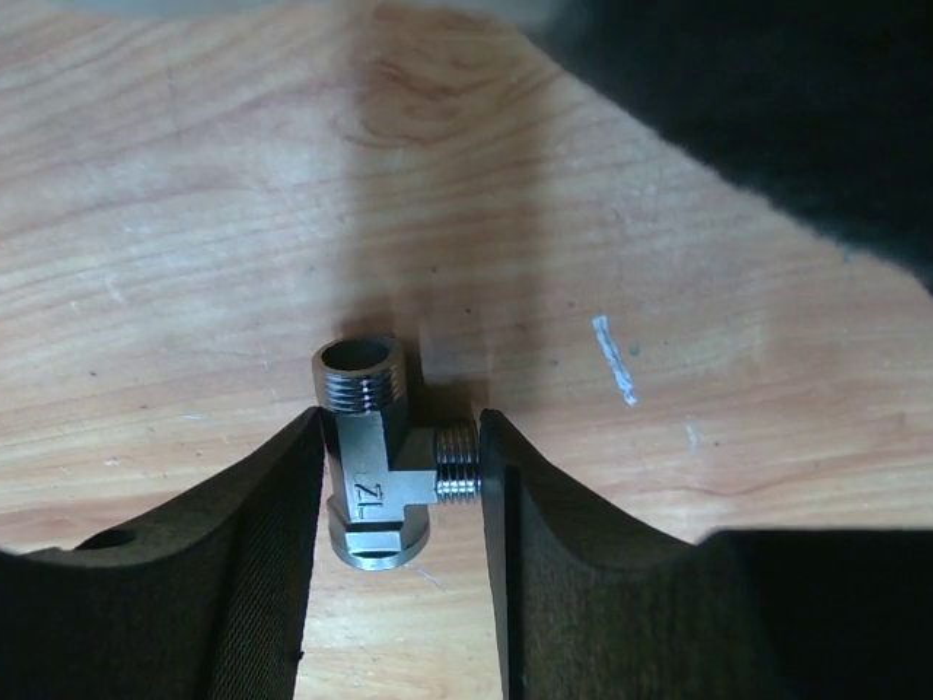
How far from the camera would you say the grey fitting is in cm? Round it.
approx. 15 centimeters
